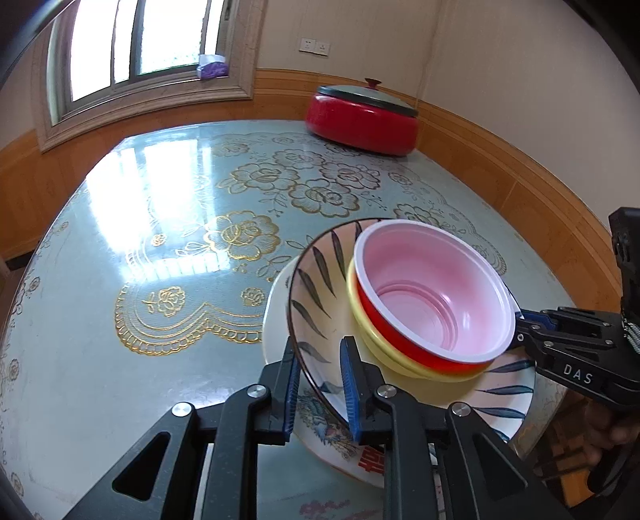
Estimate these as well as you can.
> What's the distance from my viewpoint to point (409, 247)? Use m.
roughly 0.17 metres
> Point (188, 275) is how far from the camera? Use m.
roughly 0.22 metres
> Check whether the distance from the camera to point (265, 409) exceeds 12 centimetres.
no
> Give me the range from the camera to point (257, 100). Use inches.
roughly 42 inches
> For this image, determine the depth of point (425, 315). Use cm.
roughly 17 centimetres
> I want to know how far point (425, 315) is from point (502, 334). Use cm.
roughly 6 centimetres
